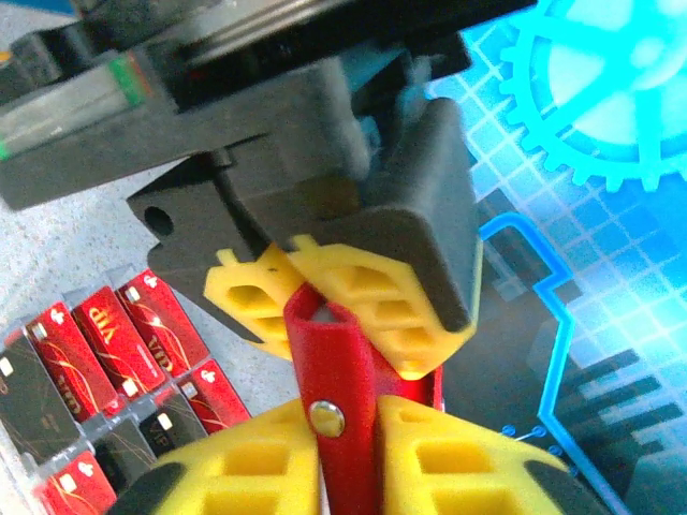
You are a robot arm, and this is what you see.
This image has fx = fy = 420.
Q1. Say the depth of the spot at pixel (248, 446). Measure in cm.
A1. 7.1 centimetres

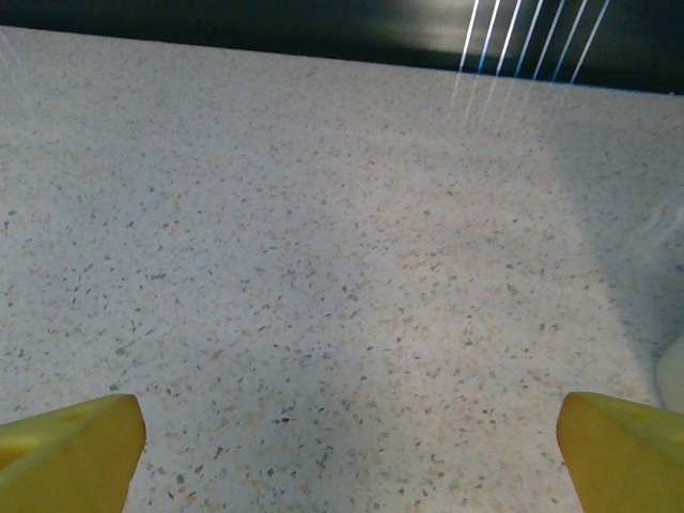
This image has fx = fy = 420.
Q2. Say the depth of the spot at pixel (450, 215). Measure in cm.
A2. 25.8 centimetres

